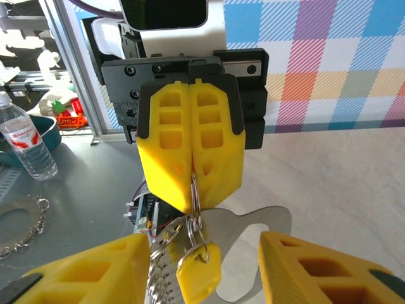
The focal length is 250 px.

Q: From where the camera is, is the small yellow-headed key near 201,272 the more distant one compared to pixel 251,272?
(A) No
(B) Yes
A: A
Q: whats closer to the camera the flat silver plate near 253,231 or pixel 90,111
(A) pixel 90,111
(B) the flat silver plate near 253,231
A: B
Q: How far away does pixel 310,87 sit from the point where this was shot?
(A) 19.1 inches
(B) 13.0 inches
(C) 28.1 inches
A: C
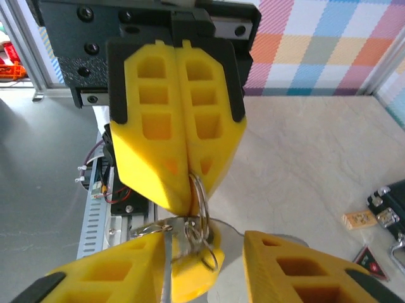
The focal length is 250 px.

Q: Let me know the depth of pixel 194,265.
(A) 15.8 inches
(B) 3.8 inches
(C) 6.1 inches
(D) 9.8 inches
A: B
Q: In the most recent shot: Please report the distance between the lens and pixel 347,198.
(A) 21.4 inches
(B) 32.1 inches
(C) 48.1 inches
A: A
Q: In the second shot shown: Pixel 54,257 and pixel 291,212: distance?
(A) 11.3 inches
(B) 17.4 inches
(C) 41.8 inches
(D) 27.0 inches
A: B
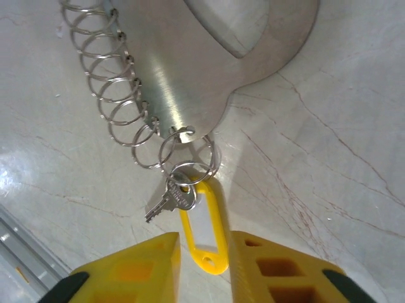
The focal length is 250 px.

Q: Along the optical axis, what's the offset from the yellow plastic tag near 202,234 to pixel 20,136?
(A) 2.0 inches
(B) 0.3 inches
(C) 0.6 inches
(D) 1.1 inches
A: A
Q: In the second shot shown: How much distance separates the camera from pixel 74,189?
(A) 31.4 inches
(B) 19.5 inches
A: B
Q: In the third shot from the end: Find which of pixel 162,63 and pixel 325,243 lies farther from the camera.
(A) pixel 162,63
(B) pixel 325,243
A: B
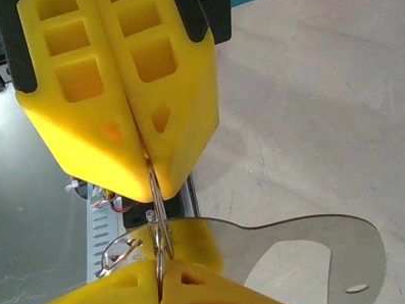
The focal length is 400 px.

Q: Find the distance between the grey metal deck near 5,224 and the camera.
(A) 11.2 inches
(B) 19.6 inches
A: B
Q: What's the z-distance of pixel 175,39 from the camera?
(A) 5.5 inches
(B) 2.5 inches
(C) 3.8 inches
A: C
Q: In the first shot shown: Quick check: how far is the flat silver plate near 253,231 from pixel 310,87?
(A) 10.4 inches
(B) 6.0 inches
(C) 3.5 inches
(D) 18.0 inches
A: D
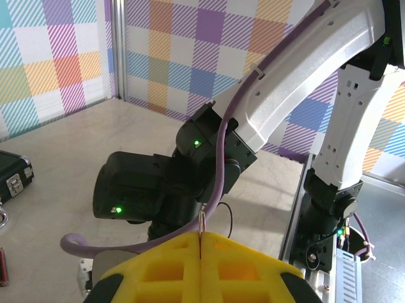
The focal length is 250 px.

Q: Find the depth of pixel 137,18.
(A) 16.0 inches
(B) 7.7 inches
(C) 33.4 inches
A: C
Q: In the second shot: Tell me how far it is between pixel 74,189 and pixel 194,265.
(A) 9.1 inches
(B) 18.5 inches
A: B
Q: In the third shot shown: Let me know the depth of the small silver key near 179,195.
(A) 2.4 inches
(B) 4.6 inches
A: B
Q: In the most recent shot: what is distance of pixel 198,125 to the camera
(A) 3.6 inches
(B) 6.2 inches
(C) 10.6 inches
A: C
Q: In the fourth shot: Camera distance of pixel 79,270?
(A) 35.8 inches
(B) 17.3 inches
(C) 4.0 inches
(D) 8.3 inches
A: B
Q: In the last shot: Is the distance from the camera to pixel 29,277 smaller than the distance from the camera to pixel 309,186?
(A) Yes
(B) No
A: A
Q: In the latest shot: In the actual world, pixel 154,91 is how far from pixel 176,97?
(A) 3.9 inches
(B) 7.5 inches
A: A
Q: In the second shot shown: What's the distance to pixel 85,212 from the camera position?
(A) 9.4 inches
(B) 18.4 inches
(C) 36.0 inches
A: B
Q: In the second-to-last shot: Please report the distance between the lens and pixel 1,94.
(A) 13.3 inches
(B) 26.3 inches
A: B
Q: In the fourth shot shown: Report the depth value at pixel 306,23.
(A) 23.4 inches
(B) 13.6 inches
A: A
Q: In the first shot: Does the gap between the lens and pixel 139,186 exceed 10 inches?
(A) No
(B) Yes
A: B
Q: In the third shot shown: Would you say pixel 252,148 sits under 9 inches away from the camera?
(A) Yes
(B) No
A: A
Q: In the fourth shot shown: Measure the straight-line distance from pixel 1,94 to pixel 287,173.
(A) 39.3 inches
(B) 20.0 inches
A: B
